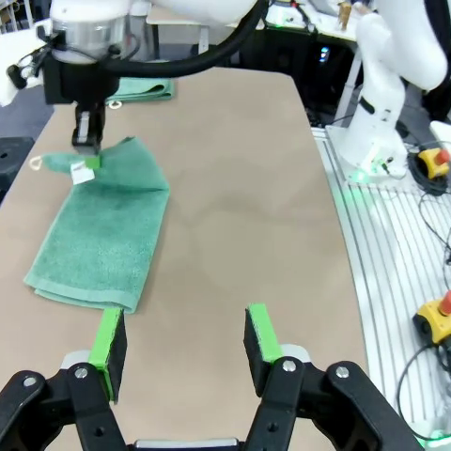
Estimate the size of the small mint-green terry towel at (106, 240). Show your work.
Actual size ~ 25.0 cm
Opposite edges: (75, 304), (150, 153)
Apparent size = sqrt((150 - 75)**2 + (304 - 153)**2) = 169 px
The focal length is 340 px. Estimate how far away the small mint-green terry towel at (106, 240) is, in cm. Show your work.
Distance = focal length * actual size / apparent size = 340 * 25.0 / 169 = 50.3 cm
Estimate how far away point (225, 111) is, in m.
0.74
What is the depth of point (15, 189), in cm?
58.8
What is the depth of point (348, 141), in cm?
82.0
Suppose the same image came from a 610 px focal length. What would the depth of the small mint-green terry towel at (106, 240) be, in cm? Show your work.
Distance = focal length * actual size / apparent size = 610 * 25.0 / 169 = 90.2 cm
